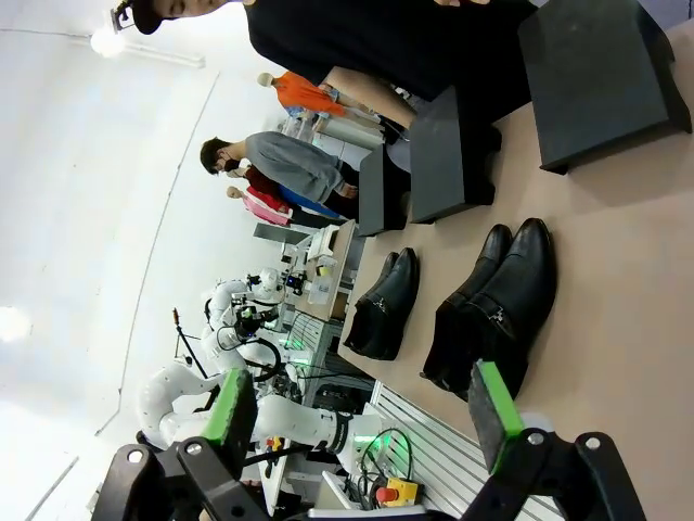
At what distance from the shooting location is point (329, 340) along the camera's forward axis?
85.80 inches

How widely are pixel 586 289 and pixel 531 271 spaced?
81mm

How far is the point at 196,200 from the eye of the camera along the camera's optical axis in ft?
17.02

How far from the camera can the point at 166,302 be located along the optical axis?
4871 millimetres

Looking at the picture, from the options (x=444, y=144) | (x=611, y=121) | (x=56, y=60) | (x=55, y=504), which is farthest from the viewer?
(x=56, y=60)

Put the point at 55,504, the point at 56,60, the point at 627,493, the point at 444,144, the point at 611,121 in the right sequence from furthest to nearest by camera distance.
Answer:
the point at 56,60
the point at 55,504
the point at 444,144
the point at 611,121
the point at 627,493

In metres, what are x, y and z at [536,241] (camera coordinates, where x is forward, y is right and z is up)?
(0.499, 0.259, 0.037)

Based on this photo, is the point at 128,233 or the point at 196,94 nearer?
the point at 128,233

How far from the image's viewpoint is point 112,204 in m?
4.70

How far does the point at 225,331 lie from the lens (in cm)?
123.2

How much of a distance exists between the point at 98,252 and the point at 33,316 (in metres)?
1.33

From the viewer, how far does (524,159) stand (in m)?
0.62

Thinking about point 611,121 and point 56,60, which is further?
point 56,60

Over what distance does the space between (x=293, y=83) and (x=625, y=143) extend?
160.16 inches

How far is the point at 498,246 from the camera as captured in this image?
1.891ft

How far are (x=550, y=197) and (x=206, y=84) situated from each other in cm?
616.4

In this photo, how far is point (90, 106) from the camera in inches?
183.53

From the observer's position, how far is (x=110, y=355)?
4.47m

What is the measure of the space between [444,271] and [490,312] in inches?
12.22

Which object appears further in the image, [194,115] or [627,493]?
[194,115]

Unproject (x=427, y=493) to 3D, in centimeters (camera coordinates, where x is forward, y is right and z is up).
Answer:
(79.7, 18.5, -52.2)

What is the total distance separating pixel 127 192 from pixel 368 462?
5142mm

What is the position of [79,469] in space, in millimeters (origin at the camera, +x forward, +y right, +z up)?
(2806, -2592, -1943)
